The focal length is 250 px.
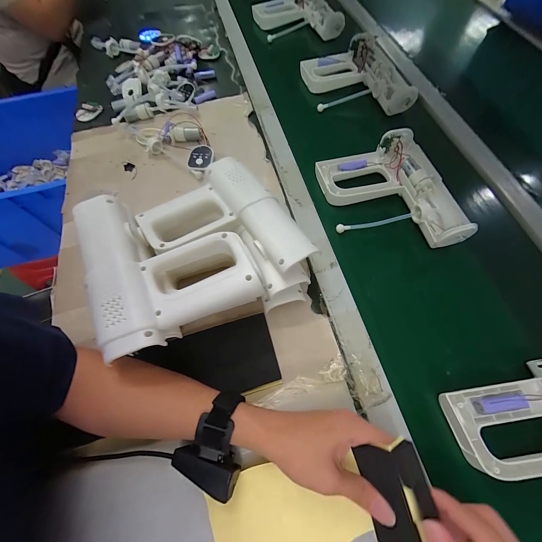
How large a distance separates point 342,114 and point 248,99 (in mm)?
210

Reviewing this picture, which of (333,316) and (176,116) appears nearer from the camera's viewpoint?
(333,316)

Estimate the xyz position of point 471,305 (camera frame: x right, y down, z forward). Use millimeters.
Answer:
(341, 59, 427)

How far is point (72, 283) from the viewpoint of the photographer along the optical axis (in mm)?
406

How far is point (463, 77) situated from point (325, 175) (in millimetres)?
672

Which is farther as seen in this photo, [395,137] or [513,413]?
[395,137]

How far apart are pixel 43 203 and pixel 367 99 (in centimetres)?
76.2

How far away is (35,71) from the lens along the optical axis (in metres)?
0.810

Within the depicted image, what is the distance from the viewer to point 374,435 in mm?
231

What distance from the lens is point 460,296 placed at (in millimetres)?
432

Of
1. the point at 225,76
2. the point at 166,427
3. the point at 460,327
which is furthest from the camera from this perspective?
the point at 225,76

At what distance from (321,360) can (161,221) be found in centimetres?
29.5

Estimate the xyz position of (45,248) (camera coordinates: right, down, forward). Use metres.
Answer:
(-0.648, -0.065, 0.718)

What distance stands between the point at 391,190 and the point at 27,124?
1.081m

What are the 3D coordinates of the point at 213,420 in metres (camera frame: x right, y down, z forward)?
(-0.058, 0.150, 0.251)

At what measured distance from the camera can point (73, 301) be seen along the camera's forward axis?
395mm

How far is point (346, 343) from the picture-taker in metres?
0.342

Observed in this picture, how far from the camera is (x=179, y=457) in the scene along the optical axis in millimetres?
273

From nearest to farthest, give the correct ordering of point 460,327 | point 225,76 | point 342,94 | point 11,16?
point 460,327, point 342,94, point 225,76, point 11,16

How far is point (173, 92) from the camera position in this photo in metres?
0.560

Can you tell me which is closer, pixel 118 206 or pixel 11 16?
pixel 118 206

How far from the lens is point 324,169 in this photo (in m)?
0.447

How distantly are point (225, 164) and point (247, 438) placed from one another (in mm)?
346
